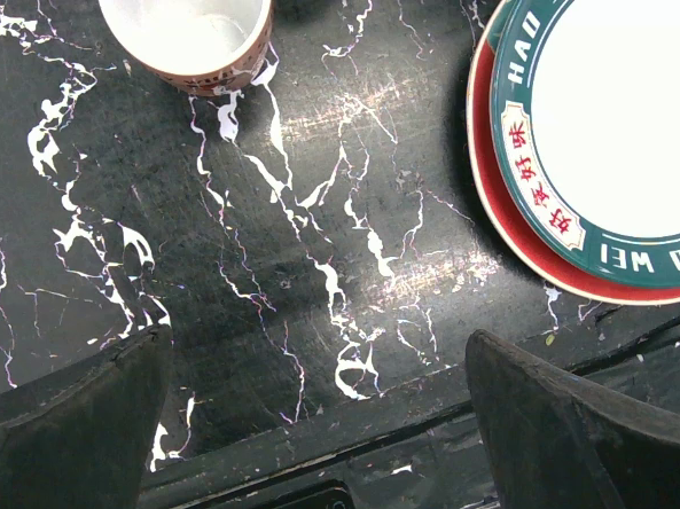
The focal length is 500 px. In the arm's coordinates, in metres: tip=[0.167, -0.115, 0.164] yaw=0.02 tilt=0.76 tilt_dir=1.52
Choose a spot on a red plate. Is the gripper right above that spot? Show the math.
Red plate: at (599, 289)
Where the gripper would land: (303, 279)
Gap right in the image ≈ 0.168 m
Gap up in the image ≈ -0.002 m
Image right, in the arm's axes = (cos(yaw), sin(yaw)) = (cos(0.02), sin(0.02)) = (1.000, 0.020)
Image up, in the arm's axes = (-sin(yaw), cos(yaw)) = (-0.020, 1.000)
Move = gap right × image right + gap up × image up = 0.168 × (1.000, 0.020) + (-0.002) × (-0.020, 1.000) = (0.168, 0.001) m
Target = tip + move = (0.167, -0.115) + (0.168, 0.001) = (0.335, -0.114) m
Distance to move = √(0.168² + 0.001²) = 0.168 m
Lined up (within 0.02 m)? 0.168 ≥ 0.02, so no
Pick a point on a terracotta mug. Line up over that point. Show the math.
Terracotta mug: at (196, 40)
Where the gripper would land: (303, 279)
Gap right in the image ≈ -0.045 m
Gap up in the image ≈ 0.107 m
Image right, in the arm's axes = (cos(yaw), sin(yaw)) = (cos(0.02), sin(0.02)) = (1.000, 0.020)
Image up, in the arm's axes = (-sin(yaw), cos(yaw)) = (-0.020, 1.000)
Move = gap right × image right + gap up × image up = -0.045 × (1.000, 0.020) + 0.107 × (-0.020, 1.000) = (-0.047, 0.106) m
Target = tip + move = (0.167, -0.115) + (-0.047, 0.106) = (0.120, -0.009) m
Distance to move = √((-0.047)² + 0.106²) = 0.116 m
Lined up to begin with (within 0.02 m)? 0.116 ≥ 0.02, so no
